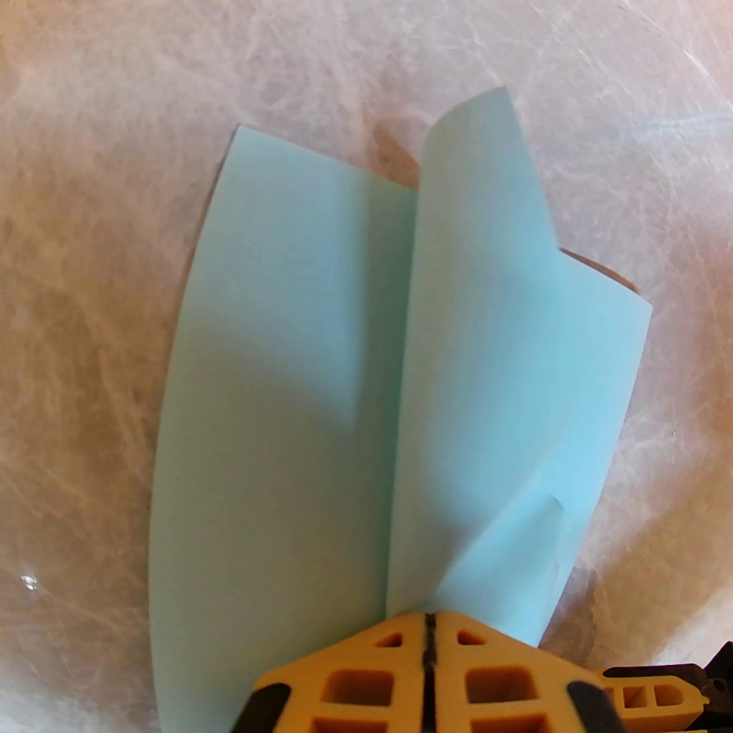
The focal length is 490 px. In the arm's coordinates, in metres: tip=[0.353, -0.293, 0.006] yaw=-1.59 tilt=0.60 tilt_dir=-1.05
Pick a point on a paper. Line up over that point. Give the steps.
Paper: at (270, 429)
Going straight down, the gripper lands at: (388, 605)
Gap right in the picture ~ -0.022 m
Gap up in the picture ~ 0.042 m
Picture right, in the arm's axes = (cos(yaw), sin(yaw)) = (cos(-1.59), sin(-1.59)) = (-0.019, -1.000)
Picture up, in the arm's axes = (-sin(yaw), cos(yaw)) = (1.000, -0.019)
Move = gap right * picture right + gap up * picture up = -0.022 * (-0.019, -1.000) + 0.042 * (1.000, -0.019) = (0.042, 0.021) m
Target = tip + move = (0.353, -0.293) + (0.042, 0.021) = (0.395, -0.272) m
Distance to move = sqrt(0.042**2 + 0.021**2) = 0.047 m
Lined up already (within 0.02 m)? 0.047 >= 0.02, so no
